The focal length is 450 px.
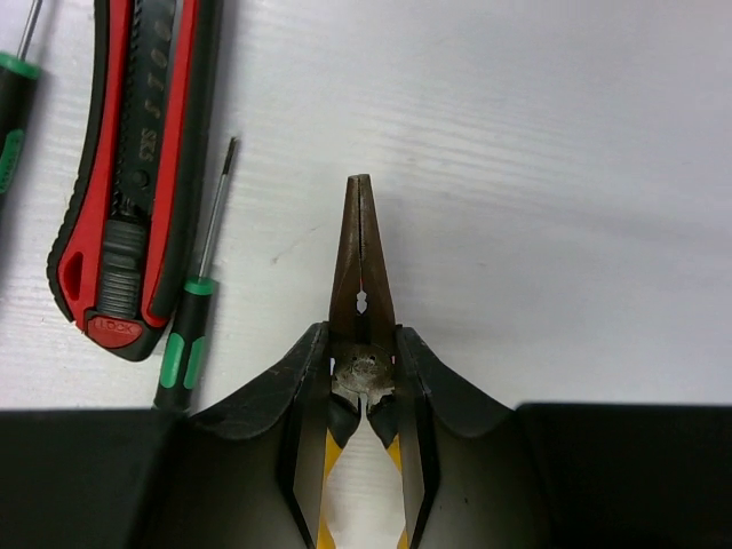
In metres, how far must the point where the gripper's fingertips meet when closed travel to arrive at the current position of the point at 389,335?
0.01

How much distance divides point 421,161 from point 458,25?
0.142 feet

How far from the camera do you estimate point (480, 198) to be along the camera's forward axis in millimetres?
159

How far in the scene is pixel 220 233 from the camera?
15.5cm

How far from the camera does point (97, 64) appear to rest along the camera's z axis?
12.3cm

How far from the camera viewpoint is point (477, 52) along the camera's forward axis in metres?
0.14

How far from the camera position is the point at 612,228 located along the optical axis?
0.17 meters

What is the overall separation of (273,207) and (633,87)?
0.13 meters

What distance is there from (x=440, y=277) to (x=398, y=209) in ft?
0.10

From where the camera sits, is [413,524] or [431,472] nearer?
[431,472]

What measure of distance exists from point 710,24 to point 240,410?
0.608 feet

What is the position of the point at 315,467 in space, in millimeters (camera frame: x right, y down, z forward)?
(-11, 44, 102)

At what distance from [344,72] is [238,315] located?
0.298ft

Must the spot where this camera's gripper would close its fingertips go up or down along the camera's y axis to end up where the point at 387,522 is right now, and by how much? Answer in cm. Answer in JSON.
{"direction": "down", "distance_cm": 9.1}

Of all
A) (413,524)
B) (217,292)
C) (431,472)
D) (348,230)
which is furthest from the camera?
(217,292)

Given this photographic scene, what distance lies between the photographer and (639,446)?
32 millimetres

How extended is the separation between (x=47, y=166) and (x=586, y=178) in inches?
7.16

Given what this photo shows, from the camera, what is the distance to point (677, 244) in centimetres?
17.1

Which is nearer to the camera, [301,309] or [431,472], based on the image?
[431,472]

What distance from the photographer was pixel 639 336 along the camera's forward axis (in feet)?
0.60

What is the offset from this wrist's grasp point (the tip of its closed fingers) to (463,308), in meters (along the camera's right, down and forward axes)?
(0.039, -0.007, 0.022)

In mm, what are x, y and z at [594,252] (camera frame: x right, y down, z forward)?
(87, -8, 169)

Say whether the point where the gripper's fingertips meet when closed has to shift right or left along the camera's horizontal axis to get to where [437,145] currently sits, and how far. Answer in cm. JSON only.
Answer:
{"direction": "right", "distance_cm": 2.5}

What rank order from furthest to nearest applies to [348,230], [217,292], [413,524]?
[217,292]
[348,230]
[413,524]

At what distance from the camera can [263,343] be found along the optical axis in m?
0.17

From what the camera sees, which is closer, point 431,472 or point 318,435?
point 431,472

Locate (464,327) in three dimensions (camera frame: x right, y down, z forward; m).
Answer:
(0.040, 0.021, 0.174)
